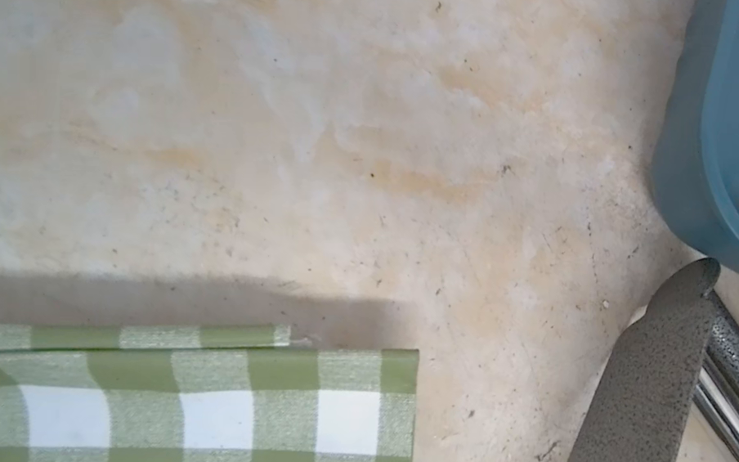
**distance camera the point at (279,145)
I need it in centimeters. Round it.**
26 centimeters

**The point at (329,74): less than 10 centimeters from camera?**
No

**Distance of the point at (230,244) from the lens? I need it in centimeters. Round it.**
26 centimeters

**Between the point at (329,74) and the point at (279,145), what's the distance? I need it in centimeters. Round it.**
4 centimeters

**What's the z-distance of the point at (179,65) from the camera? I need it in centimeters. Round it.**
26 centimeters

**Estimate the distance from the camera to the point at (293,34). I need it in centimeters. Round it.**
27 centimeters

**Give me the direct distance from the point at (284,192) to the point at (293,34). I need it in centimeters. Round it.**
6 centimeters

